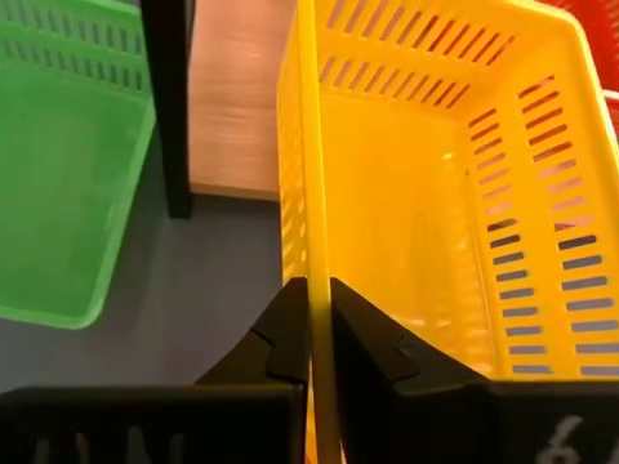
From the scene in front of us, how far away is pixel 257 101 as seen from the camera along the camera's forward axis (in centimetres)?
21.1

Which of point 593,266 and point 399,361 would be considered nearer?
point 399,361

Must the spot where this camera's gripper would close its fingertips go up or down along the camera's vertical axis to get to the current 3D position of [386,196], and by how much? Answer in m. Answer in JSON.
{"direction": "up", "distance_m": 0.034}

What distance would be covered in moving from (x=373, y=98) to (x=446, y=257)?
0.08 metres

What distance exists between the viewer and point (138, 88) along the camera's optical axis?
23.3 centimetres

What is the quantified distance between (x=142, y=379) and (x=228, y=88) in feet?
0.48

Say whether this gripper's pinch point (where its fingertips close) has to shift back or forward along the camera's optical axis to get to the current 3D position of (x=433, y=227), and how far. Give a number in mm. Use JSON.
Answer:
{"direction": "forward", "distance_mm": 84}

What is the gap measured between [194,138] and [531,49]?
151 millimetres

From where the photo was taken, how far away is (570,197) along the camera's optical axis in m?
0.16

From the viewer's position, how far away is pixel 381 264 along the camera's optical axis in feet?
0.59

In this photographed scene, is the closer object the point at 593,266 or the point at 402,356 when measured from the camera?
the point at 402,356

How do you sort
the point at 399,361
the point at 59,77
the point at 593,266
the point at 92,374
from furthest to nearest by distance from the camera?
1. the point at 59,77
2. the point at 92,374
3. the point at 593,266
4. the point at 399,361

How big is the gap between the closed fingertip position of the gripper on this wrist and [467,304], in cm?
10.1

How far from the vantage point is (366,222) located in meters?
0.18

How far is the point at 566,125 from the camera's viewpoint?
0.544ft

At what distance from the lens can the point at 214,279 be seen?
21.8 centimetres

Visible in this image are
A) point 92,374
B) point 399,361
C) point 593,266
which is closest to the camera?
point 399,361

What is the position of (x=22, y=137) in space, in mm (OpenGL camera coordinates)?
(-151, 50, -211)

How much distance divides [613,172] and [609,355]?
6.2cm

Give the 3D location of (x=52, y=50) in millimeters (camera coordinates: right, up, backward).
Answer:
(-137, 96, -214)

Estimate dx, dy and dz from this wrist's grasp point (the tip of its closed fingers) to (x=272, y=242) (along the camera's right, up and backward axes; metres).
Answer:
(-0.025, 0.012, -0.125)

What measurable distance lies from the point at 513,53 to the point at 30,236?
0.24 meters

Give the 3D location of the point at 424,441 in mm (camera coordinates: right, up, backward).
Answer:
(13, -24, -49)

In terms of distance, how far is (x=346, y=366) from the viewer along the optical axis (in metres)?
0.08

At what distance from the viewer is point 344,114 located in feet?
0.65

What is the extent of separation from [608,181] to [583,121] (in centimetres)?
2.5

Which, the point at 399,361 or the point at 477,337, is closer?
the point at 399,361
